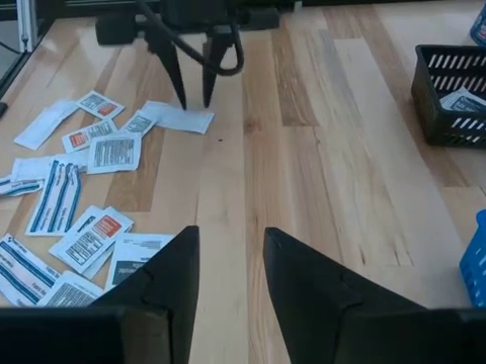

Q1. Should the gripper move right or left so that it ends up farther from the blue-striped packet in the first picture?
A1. right

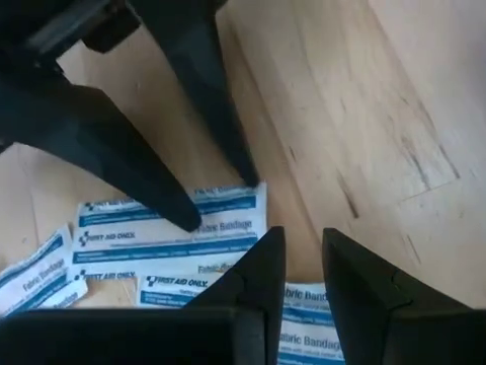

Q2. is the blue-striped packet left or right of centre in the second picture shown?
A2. left

